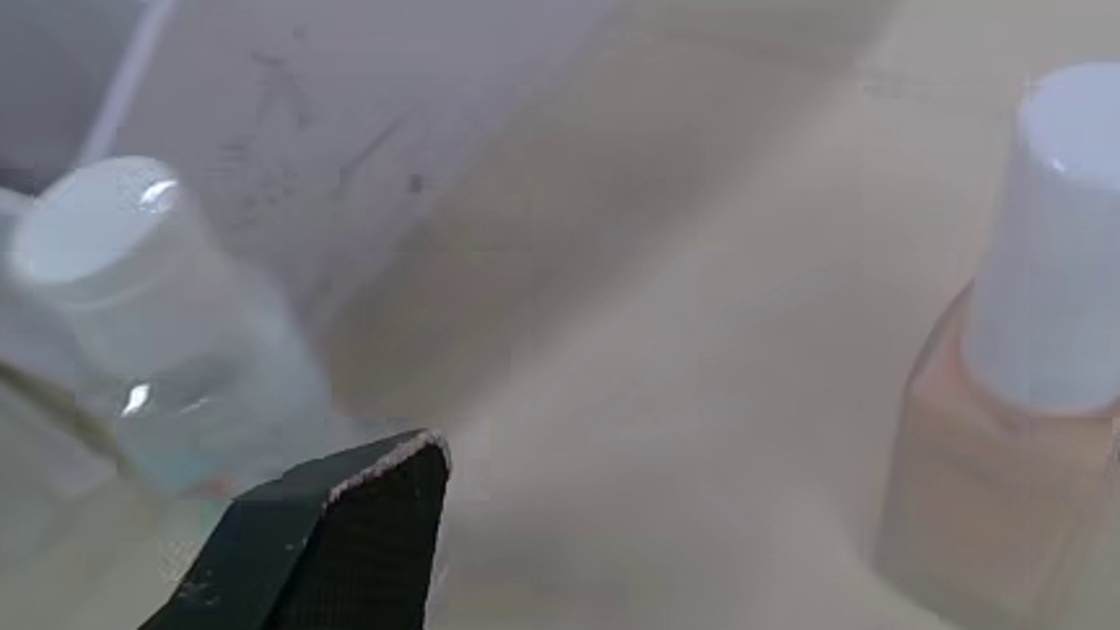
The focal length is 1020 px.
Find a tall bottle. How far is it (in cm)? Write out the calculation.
Pixel: (211, 390)
Edges: (97, 378), (263, 276)
Span in pixels = √((263 − 97)² + (378 − 276)²) = 195 px
True span ≈ 2.5 cm
Depth = focal length × true span / span in pixels = 1020 × 2.5 / 195 = 13.1 cm
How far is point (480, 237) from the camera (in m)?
0.260
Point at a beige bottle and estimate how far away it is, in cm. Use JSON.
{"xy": [1046, 356], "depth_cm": 13.4}
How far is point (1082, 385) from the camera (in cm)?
13.7
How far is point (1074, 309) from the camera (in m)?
0.127
